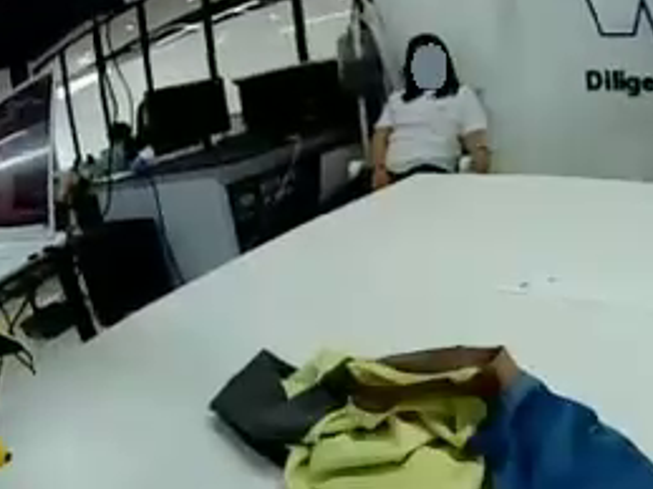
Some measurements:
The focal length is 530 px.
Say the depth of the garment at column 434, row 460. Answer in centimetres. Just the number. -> 29.8
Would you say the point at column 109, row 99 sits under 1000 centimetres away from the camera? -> Yes
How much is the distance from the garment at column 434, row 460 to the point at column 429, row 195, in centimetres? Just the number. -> 81.1
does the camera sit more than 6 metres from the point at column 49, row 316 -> No
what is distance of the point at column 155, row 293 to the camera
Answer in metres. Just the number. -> 2.606
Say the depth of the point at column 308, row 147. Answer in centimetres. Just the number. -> 253.6
